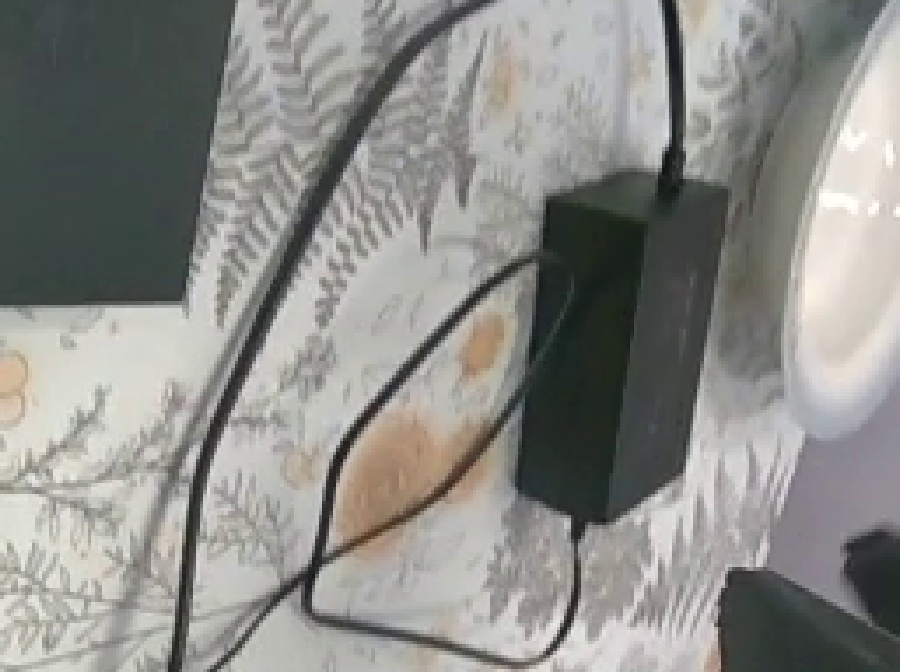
Question: Tell me the actual length of the black power adapter.
Answer: 114 millimeters.

